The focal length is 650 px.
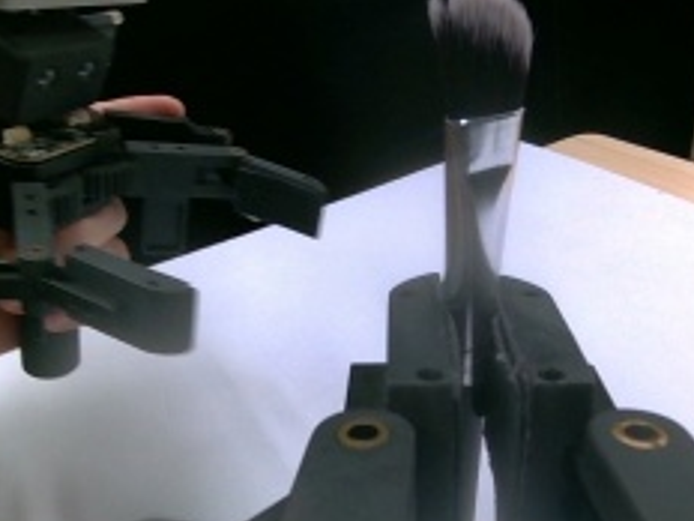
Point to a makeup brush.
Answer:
[474,157]

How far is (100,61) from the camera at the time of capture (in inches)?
9.81

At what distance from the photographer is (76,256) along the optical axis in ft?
0.625

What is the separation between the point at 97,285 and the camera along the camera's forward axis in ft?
0.621

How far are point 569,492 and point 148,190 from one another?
0.735ft

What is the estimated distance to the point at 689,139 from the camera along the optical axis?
1270 mm

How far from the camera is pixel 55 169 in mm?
232

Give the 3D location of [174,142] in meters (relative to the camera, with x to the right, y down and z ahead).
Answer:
(-0.071, -0.050, 0.284)

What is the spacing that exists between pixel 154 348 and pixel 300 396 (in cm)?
17.7

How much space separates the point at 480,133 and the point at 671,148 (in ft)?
4.426

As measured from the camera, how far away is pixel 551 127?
1088mm

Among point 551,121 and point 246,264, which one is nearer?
point 246,264

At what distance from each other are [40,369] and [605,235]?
348 millimetres

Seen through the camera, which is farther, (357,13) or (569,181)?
(357,13)

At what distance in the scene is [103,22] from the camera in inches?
9.72

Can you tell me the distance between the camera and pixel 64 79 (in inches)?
9.36

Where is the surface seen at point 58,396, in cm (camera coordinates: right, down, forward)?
(-17.3, 8.3, 40.7)

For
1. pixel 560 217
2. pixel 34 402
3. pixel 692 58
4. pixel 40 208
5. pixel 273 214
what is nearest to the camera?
pixel 40 208
